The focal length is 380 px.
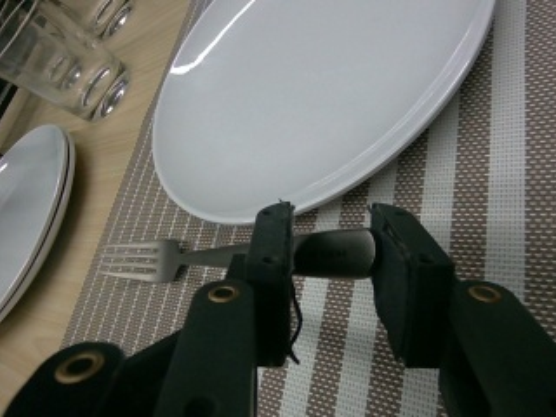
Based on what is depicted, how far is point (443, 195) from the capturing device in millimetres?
136

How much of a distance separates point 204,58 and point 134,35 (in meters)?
0.173

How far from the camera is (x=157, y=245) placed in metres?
0.210

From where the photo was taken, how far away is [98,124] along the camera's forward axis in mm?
350

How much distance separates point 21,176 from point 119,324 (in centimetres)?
25.4

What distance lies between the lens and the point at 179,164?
0.220 m

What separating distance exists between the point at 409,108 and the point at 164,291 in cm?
15.3

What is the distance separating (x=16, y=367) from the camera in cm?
26.7

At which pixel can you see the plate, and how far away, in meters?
(0, 235), 0.370 meters

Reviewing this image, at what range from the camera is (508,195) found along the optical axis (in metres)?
0.123

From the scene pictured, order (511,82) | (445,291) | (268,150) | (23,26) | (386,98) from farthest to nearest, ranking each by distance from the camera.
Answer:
(23,26) > (268,150) > (386,98) > (511,82) > (445,291)

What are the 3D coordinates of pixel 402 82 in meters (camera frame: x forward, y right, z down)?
(0.156, 0.052, -0.053)

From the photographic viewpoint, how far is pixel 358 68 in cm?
17.7

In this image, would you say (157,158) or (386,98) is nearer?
(386,98)

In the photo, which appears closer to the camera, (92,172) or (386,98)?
(386,98)

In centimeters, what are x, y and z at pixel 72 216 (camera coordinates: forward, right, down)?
(30.8, -16.3, 0.6)

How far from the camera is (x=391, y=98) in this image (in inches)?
6.11

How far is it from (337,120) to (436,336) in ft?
0.390
